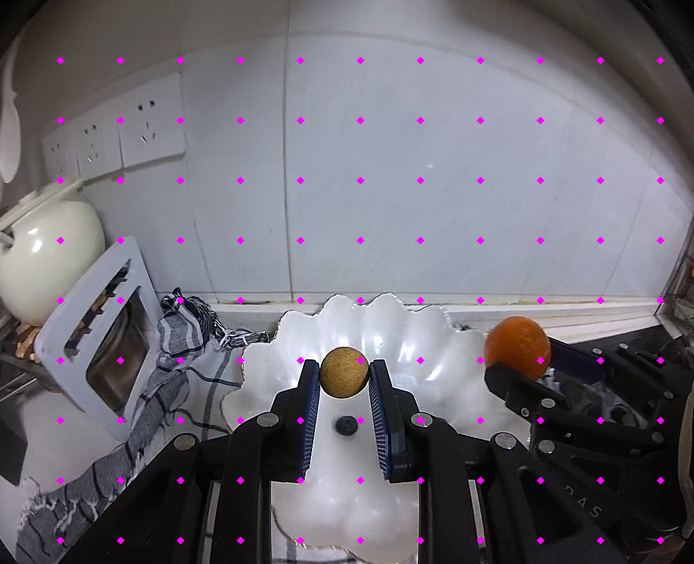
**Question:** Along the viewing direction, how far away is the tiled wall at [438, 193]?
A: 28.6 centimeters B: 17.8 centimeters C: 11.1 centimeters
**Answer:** A

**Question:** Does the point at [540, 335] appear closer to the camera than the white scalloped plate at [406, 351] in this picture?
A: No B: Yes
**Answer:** B

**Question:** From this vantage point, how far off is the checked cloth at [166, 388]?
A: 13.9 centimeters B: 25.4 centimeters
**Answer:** B

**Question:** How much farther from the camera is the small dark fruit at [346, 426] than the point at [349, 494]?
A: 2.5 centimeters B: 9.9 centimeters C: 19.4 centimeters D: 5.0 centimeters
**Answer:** D

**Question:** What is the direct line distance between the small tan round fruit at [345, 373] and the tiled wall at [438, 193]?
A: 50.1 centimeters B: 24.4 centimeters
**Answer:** B

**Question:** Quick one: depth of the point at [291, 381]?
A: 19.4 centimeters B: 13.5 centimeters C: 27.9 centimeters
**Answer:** C

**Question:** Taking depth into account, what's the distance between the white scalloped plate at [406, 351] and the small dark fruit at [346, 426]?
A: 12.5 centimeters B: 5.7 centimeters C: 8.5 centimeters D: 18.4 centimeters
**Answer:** A

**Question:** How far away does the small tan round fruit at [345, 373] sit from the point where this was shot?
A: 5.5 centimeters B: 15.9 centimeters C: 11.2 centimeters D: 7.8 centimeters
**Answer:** C

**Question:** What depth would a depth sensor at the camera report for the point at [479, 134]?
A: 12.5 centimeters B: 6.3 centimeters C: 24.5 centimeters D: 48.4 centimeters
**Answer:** C

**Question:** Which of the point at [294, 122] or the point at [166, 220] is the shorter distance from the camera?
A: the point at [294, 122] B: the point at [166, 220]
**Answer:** A

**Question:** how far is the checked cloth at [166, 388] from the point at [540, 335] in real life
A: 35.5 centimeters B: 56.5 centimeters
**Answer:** A

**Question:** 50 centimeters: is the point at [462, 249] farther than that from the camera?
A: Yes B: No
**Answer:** B

